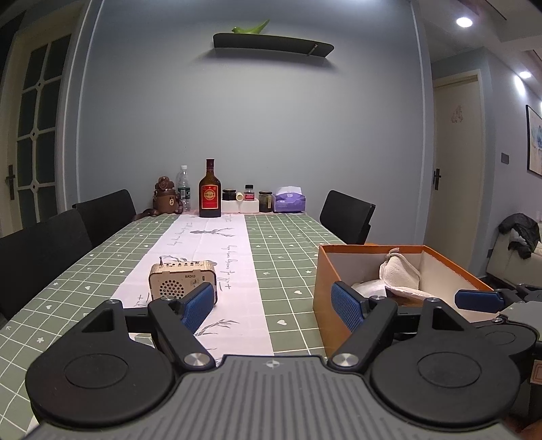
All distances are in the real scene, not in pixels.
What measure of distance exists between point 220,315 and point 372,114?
4.315 feet

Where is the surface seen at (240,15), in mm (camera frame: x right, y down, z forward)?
(-167, -1118, 990)

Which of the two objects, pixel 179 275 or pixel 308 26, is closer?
pixel 179 275

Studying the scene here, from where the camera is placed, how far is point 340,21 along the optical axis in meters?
1.066

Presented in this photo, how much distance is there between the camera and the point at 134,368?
1.97 inches

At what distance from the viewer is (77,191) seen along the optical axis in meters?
1.090

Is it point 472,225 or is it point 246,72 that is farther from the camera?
point 472,225

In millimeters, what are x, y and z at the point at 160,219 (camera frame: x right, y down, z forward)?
(-476, -28, 1011)

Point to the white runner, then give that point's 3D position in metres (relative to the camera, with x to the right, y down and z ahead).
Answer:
(210, 243), at (-0.183, 0.054, 0.739)

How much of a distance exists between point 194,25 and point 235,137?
27.38 inches

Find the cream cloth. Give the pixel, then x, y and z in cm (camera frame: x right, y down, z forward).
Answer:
(401, 276), at (22.1, 8.6, 38.5)

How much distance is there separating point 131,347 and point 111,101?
4.651ft

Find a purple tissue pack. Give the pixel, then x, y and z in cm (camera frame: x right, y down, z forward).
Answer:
(290, 201), at (8.5, -11.3, 119.1)

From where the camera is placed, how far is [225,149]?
1176 millimetres

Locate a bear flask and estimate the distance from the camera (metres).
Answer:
[165, 199], 1.089 metres

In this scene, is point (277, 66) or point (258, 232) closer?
point (258, 232)

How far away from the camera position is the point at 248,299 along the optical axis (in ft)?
1.477

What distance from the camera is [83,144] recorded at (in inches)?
40.78

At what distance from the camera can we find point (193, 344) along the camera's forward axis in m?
0.068

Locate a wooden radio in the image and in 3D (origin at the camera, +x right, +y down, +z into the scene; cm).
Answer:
(183, 281), at (-14.4, 9.1, 38.9)

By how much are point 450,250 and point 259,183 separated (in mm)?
2254

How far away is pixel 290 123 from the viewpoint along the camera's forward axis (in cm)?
119.2
